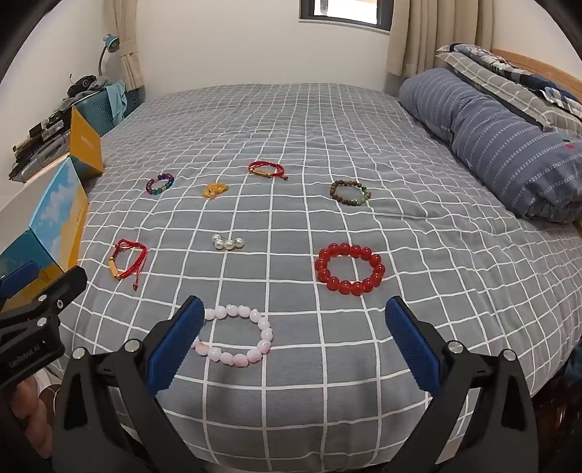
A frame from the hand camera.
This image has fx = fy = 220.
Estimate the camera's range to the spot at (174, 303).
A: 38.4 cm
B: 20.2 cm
B
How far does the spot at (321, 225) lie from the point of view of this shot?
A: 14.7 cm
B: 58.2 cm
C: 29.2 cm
C
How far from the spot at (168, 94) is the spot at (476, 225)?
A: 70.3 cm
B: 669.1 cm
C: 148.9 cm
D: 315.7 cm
C
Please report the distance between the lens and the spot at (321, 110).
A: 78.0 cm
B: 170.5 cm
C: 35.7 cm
A
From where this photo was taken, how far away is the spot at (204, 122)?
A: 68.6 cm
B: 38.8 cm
A
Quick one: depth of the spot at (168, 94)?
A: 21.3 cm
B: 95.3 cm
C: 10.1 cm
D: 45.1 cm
B
